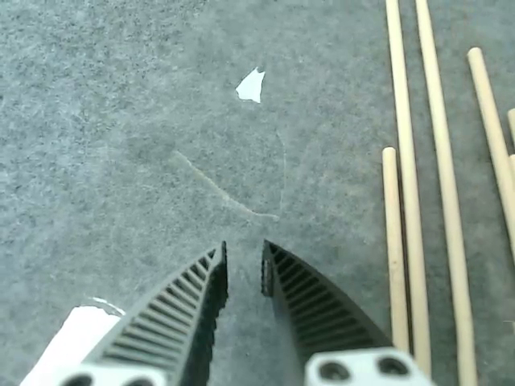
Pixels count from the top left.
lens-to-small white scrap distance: 179 millimetres.
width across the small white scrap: 11 millimetres.
